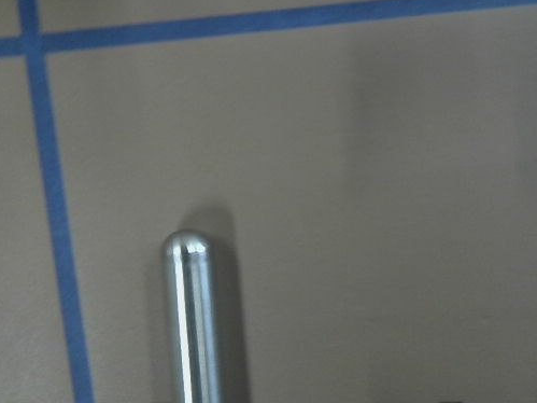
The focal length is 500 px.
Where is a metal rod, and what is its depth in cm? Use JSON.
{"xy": [187, 252], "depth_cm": 23.6}
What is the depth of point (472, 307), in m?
0.25
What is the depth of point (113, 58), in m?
0.24
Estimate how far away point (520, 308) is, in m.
0.25
